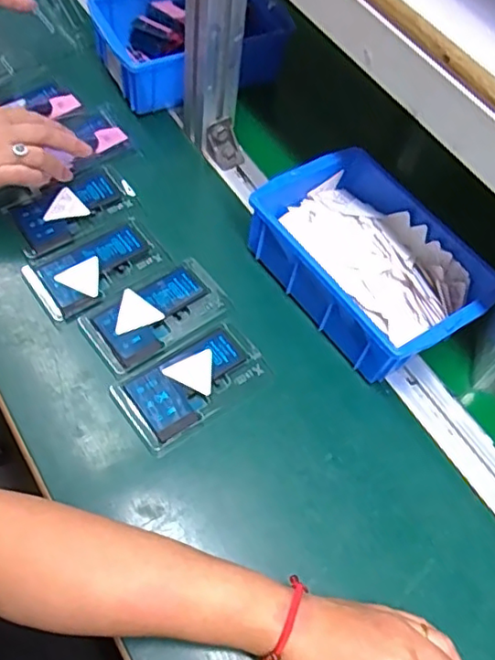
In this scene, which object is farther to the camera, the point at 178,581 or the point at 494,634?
the point at 494,634

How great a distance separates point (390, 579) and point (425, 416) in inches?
5.76

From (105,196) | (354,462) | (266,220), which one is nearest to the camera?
(354,462)

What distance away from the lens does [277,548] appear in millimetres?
437

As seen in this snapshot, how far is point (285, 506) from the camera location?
45.3cm

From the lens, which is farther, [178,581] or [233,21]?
[233,21]

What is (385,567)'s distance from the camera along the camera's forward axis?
43.5cm

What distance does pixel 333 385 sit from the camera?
51.5 centimetres

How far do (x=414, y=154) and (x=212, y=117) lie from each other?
412 millimetres

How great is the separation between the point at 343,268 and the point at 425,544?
0.775 feet

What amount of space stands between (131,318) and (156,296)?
0.112ft

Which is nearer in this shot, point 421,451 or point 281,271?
point 421,451

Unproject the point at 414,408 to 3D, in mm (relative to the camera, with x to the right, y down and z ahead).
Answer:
(141, 68, 516)

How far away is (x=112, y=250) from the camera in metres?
0.56

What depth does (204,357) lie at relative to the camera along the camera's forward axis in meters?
0.51

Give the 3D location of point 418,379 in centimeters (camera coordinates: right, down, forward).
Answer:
(15.0, 4.6, 53.7)

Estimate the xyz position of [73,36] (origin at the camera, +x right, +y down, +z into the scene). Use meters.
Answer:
(-0.205, -0.342, 0.713)

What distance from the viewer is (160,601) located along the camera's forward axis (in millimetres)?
357

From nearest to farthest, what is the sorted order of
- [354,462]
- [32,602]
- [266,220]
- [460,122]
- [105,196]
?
[32,602] < [460,122] < [354,462] < [266,220] < [105,196]

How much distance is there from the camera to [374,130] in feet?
2.92

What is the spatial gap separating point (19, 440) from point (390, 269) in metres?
0.34

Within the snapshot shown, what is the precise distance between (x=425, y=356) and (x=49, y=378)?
13.10 inches

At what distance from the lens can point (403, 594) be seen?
426mm
